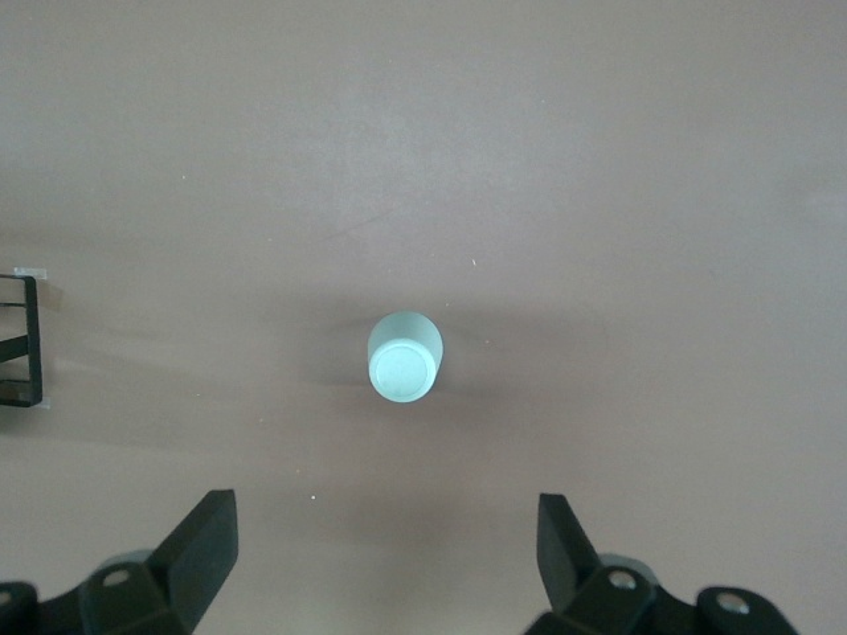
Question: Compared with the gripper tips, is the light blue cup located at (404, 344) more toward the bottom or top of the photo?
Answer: Top.

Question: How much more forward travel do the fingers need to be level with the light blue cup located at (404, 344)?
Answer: Approx. 263 mm.

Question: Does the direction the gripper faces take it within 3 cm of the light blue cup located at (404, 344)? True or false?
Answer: true

